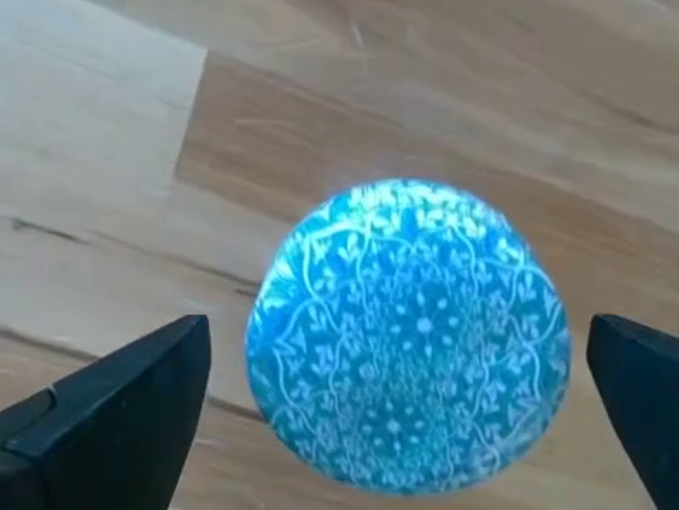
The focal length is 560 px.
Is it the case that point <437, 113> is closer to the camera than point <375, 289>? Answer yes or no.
No.
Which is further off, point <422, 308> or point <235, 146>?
Point <235, 146>.
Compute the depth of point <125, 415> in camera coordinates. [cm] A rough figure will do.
7 cm.
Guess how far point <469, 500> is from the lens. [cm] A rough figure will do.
17 cm.
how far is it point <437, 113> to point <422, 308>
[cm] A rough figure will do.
5 cm.
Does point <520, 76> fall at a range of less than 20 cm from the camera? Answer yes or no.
Yes.
